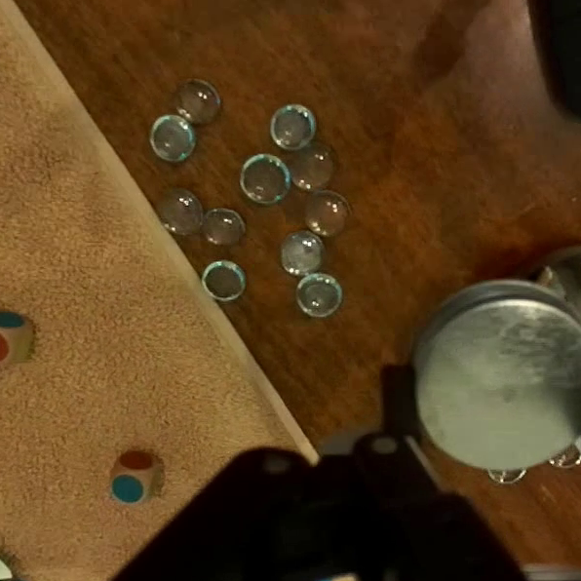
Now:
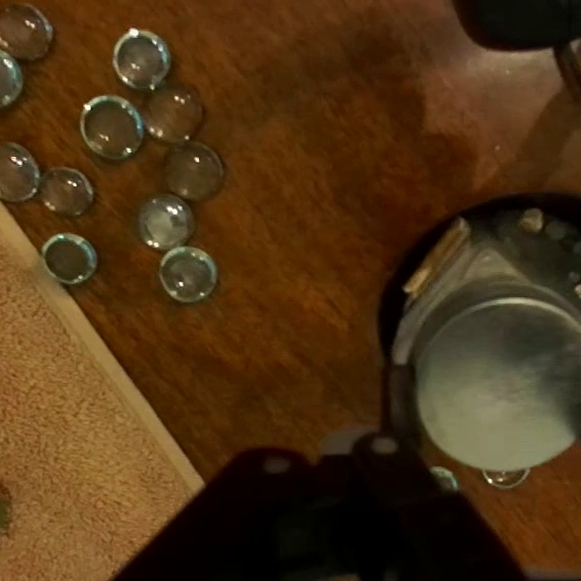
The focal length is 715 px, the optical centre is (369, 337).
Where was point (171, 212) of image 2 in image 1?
[306, 244]
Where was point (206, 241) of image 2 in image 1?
[334, 268]
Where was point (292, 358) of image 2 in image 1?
[397, 361]
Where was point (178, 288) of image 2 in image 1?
[312, 306]
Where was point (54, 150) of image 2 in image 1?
[215, 195]
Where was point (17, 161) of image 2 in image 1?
[184, 201]
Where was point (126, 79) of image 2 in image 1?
[279, 142]
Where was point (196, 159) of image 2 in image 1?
[329, 203]
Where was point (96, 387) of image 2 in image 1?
[237, 381]
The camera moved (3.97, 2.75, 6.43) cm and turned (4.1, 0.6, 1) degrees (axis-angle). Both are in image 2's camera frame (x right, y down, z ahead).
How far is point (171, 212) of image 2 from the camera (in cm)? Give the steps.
Same point in image 1: (306, 244)
Lens distortion: small
Corrected for the turn = (306, 244) rotated by (-4.1, -0.6, -1) degrees = (298, 297)
Shift in x = 298 - 171 = 127 px
Pixels from centre = 298 - 369 = -71 px
Depth = (focal length * move right - pixels from centre * move ahead) / shift = (715 * 3.97 - (-71) * 6.43) / 127 = (2838.55 - (-456.53)) / 127 = 3295.08 / 127 = 25.9 cm
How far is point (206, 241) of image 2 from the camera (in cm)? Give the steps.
Same point in image 1: (334, 268)
Lens distortion: small
Corrected for the turn = (334, 268) rotated by (-4.1, -0.6, -1) degrees = (326, 320)
Shift in x = 326 - 206 = 120 px
Pixels from centre = 326 - 369 = -43 px
Depth = (focal length * move right - pixels from centre * move ahead) / shift = (715 * 3.97 - (-43) * 6.43) / 120 = (2838.55 - (-276.49)) / 120 = 3115.04 / 120 = 26.0 cm
